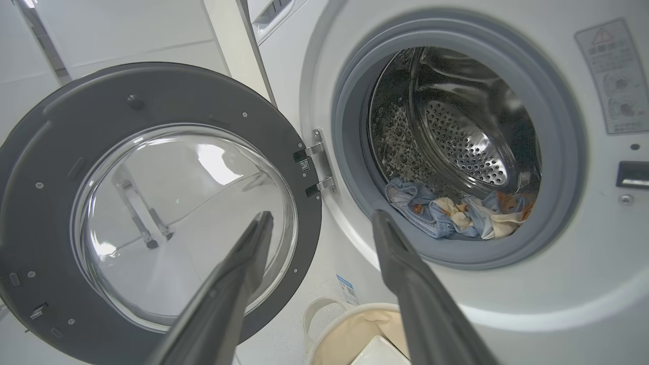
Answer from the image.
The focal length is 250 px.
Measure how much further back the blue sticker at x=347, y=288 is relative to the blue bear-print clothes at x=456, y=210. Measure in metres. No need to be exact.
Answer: 0.24 meters
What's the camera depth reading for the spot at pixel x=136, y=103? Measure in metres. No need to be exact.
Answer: 0.34 meters
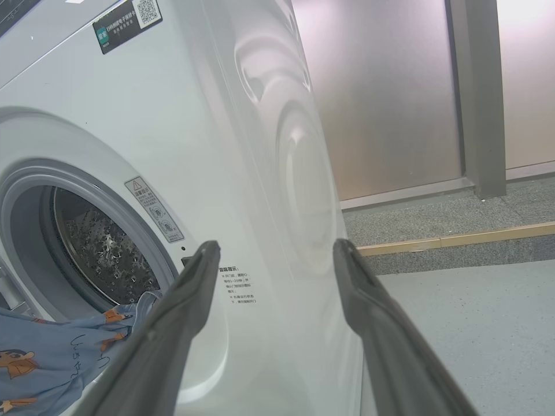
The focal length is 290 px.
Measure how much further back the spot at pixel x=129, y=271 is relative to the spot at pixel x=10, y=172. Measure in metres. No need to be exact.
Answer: 0.17 meters
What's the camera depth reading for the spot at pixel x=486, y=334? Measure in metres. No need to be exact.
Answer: 0.66 meters
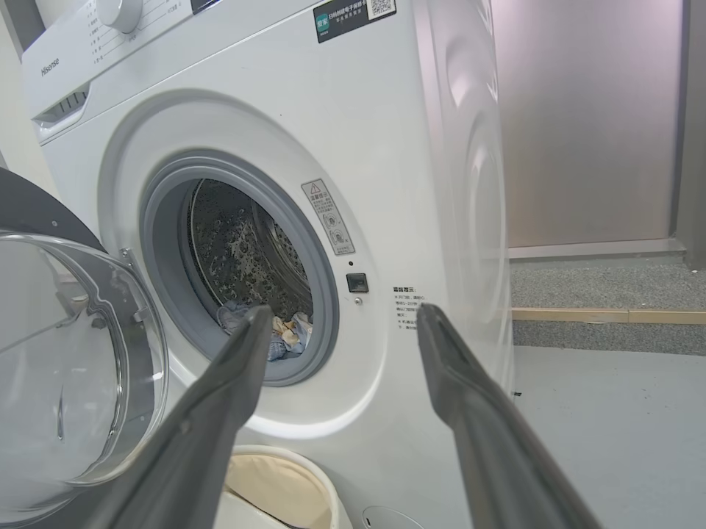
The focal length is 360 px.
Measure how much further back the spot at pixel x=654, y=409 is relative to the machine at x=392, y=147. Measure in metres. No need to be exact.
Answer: 0.42 meters
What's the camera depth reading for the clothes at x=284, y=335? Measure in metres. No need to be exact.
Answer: 0.59 meters
